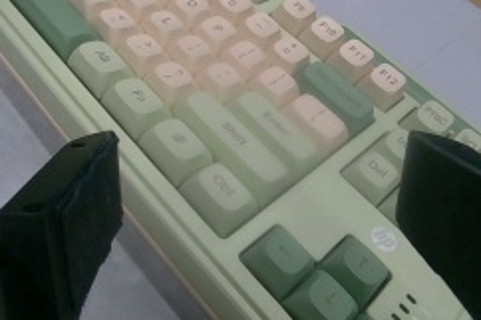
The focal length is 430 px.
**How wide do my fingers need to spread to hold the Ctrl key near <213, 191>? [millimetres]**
22 millimetres

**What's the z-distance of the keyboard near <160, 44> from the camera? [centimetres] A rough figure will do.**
19 centimetres

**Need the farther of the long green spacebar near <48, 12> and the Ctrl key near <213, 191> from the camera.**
The long green spacebar

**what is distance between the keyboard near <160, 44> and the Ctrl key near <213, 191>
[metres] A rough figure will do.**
0.08 metres

